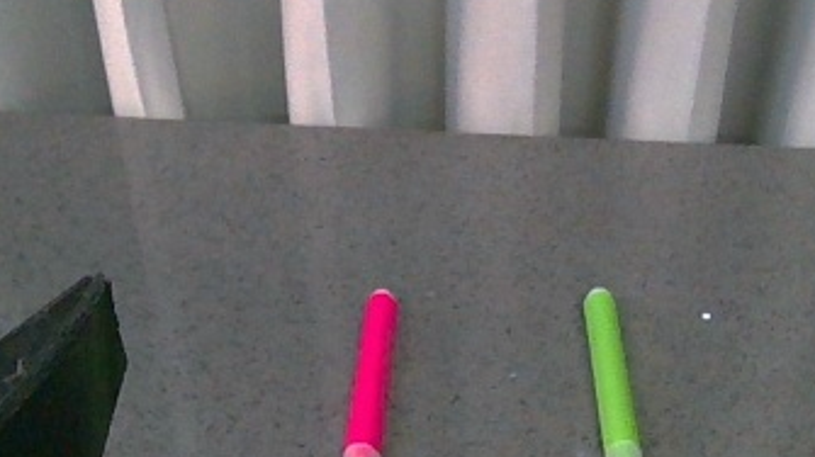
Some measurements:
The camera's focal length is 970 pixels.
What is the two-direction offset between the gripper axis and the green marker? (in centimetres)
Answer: 7.6 to the right and 26.3 down
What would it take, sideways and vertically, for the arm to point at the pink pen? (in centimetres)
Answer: 3.0 to the left and 26.2 down
